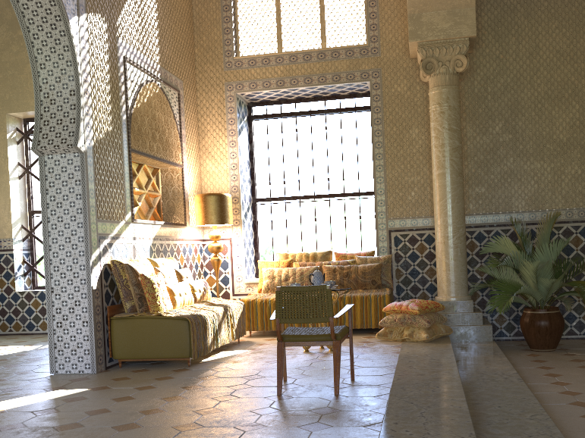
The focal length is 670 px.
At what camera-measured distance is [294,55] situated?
556 inches

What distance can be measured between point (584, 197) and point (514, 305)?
8.12ft

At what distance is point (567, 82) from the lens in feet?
42.8

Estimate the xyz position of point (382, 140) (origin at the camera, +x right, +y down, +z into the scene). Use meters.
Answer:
(1.81, -1.58, 13.69)

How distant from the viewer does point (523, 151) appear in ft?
43.1

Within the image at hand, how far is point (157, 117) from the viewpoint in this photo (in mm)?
12235

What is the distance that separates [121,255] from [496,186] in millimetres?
7327

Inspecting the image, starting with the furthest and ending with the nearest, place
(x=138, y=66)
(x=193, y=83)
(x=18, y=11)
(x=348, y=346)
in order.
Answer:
(x=193, y=83)
(x=138, y=66)
(x=348, y=346)
(x=18, y=11)

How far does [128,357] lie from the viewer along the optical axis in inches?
380

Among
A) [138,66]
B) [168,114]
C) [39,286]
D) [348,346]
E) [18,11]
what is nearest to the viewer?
[18,11]

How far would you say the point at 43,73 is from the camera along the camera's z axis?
9.60 m

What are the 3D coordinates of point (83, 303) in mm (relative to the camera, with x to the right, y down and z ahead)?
(-2919, 1187, 9417)

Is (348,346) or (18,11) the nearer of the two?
(18,11)

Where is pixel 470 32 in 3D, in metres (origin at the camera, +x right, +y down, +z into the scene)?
(3.22, -3.38, 12.35)

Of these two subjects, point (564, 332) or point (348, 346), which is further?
point (564, 332)

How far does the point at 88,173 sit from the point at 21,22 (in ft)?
7.14

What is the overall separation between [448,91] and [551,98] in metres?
2.17

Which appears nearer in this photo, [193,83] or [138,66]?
[138,66]

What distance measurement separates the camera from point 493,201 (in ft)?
43.4

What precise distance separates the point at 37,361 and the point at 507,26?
10575 millimetres

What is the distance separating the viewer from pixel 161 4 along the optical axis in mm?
12868

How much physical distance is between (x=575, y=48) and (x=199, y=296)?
8.56 meters

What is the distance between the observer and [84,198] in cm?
945
